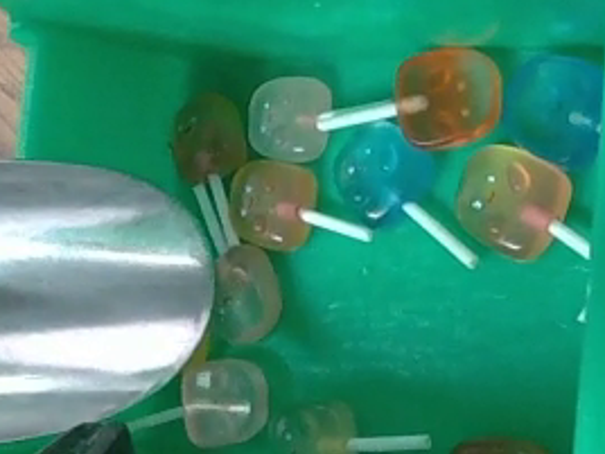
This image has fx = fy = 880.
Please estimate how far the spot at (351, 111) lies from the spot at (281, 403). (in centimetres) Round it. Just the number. 7
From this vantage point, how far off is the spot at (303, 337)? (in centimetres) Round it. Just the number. 21
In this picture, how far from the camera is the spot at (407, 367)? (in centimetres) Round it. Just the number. 19
